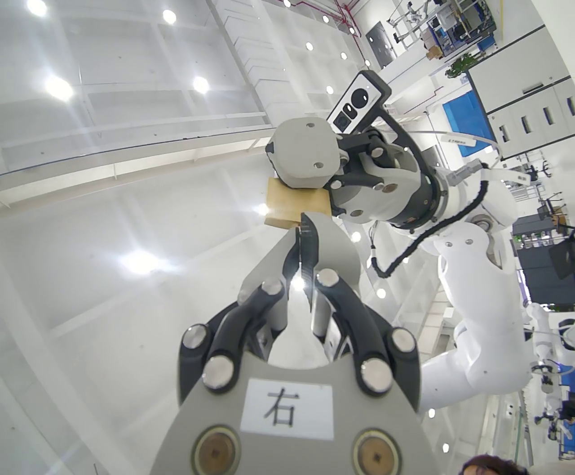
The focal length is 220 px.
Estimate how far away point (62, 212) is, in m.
1.78
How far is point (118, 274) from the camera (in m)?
1.94
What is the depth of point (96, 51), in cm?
211.6
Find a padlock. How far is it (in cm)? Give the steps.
Location: (288, 205)
Edges: (266, 201), (331, 210)
Size in pixels = √((331 − 266)² + (210 − 201)²) = 66 px
Actual size ≈ 4.4 cm
Depth = focal length × actual size / size in pixels = 220 × 4.4 / 66 = 14.7 cm
